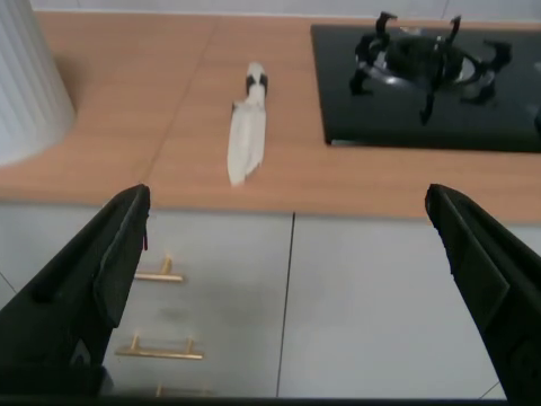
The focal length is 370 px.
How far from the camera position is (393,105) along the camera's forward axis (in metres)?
0.493

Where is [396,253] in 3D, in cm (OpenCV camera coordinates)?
(15.2, 6.1, 44.9)

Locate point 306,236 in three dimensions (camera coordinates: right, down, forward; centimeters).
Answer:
(4.0, 3.9, 42.8)

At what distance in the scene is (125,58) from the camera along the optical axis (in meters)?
0.585

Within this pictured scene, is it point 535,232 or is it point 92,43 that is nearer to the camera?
point 535,232

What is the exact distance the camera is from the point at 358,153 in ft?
1.387

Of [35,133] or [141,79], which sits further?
[141,79]

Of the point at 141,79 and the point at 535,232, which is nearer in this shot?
the point at 535,232

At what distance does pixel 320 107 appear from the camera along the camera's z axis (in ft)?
1.598

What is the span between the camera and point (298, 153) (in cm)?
41.9

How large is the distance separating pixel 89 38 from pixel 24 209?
38.8cm

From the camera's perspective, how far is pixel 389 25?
0.741 meters

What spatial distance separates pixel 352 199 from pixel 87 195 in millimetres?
269

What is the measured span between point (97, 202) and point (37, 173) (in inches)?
3.03

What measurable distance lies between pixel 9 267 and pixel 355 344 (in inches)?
22.60

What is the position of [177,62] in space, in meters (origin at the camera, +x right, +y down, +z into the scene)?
(-0.148, -0.222, 0.577)

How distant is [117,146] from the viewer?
419 millimetres

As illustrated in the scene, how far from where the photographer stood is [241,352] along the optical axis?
2.358 ft

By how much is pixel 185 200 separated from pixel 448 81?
426mm

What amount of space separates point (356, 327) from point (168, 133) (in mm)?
435

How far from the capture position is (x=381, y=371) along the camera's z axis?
790 millimetres
